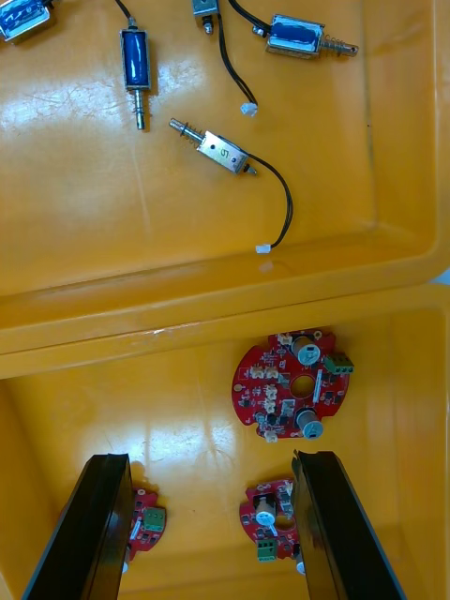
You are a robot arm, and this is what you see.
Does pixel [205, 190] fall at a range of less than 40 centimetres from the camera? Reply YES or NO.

YES

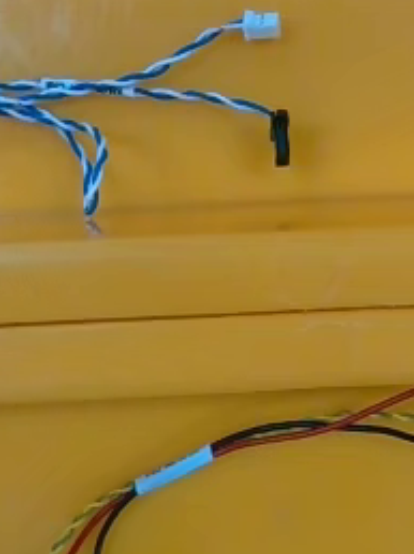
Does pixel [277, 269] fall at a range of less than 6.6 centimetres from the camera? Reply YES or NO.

NO

